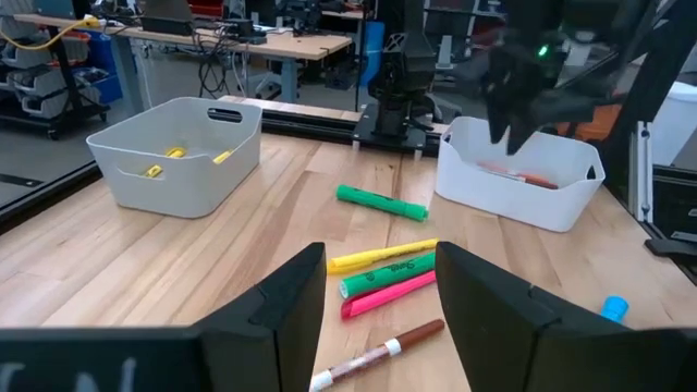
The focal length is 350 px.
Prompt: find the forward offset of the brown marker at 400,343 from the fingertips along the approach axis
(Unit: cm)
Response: Approx. 12.5 cm.

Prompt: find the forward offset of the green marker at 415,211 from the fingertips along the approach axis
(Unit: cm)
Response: Approx. 30.8 cm.

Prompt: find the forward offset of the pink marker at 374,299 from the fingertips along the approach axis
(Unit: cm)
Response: Approx. 16.6 cm.

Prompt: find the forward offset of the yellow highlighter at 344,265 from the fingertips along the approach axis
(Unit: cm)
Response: Approx. 21.5 cm.

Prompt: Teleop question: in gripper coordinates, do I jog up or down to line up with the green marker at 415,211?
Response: Go down.

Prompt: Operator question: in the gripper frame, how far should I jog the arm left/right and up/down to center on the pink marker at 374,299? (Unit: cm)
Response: In the gripper's own frame, pointing the fingers straight at the pink marker at 374,299 calls for a shift of 0.9 cm to the right and 13.5 cm down.

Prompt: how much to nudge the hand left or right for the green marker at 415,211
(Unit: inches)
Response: That's 2.7 in to the right.

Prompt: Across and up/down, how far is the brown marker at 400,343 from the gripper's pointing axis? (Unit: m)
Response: You'd move 0.028 m to the right and 0.146 m down.

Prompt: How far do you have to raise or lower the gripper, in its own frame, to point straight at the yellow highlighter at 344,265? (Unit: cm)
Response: You'd move 12.8 cm down.

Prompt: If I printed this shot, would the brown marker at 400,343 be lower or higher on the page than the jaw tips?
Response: In the shot, the brown marker at 400,343 appears lower than the jaw tips.

